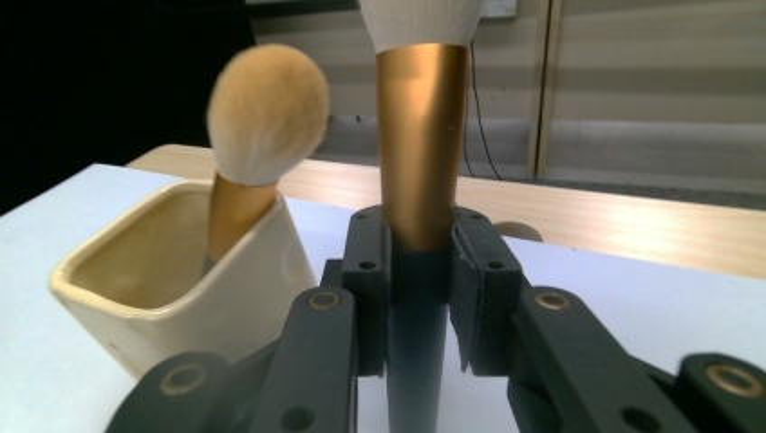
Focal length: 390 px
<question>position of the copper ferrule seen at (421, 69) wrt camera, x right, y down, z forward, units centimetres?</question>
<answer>(0.7, -2.6, 7.1)</answer>
